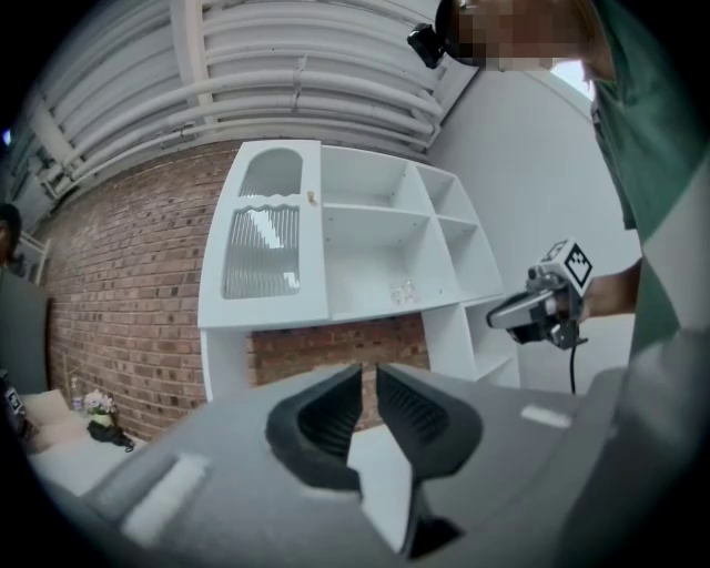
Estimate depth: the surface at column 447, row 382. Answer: The depth is 73 mm.
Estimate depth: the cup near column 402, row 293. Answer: The depth is 727 mm.
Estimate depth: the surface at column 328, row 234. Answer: The depth is 621 mm.
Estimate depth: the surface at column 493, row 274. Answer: The depth is 659 mm.
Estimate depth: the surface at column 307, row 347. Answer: The depth is 625 mm.
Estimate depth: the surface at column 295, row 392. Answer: The depth is 63 mm.
